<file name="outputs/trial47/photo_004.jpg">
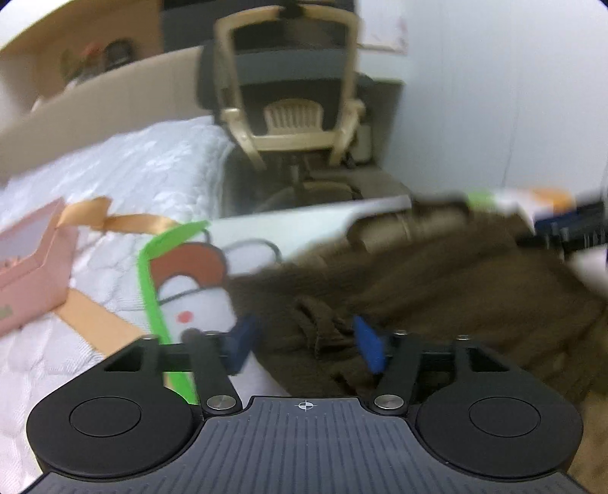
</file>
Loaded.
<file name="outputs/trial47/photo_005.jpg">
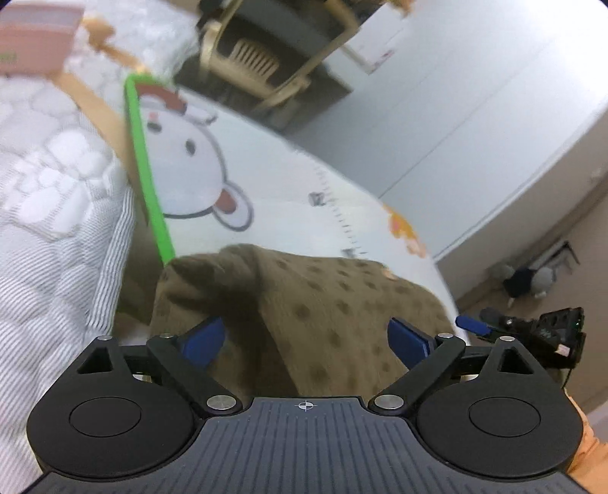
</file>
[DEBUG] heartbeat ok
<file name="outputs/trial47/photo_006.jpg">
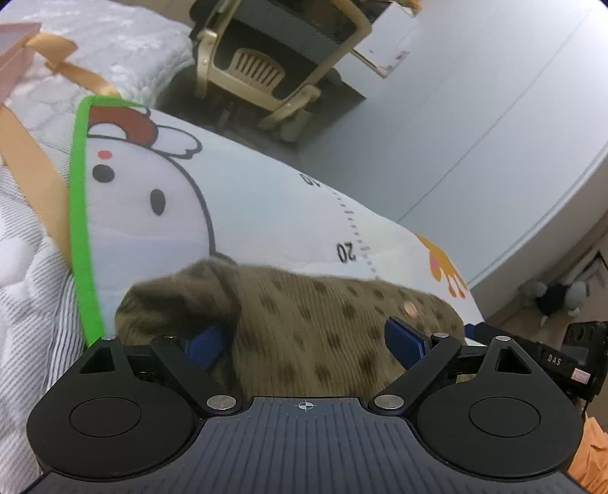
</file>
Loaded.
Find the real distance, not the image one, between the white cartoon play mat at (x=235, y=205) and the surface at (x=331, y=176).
Around 132.3cm, point to point.
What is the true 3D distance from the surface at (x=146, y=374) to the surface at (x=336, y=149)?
Roughly 159.2cm.
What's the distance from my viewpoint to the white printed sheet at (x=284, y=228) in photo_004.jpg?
28.4cm.
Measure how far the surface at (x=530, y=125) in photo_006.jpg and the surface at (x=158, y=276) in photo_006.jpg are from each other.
roughly 105.8cm
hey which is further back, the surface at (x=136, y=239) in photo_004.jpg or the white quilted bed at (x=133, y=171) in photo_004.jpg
The white quilted bed at (x=133, y=171) in photo_004.jpg is deeper.
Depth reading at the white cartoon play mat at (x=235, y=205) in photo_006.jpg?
Estimated at 24.8cm.
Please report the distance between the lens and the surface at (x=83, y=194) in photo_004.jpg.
Roughly 46.6cm from the viewpoint.
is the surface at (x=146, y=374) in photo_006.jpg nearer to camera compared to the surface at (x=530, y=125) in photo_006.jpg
yes
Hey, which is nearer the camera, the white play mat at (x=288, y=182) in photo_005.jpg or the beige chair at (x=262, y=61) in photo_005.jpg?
Should be the white play mat.
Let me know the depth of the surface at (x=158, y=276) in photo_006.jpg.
Somewhere near 16.8cm.
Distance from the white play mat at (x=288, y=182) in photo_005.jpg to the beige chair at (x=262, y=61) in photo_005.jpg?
~84.5cm
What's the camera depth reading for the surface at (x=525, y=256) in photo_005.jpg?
106.6cm, roughly.
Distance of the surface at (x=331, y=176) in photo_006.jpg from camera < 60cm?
no
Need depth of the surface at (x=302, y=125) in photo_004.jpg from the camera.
The depth is 92.5cm.
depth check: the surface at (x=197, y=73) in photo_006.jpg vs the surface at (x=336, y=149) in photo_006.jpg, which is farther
The surface at (x=336, y=149) in photo_006.jpg is farther.
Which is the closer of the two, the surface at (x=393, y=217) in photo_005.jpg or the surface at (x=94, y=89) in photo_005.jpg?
The surface at (x=94, y=89) in photo_005.jpg is the nearer one.
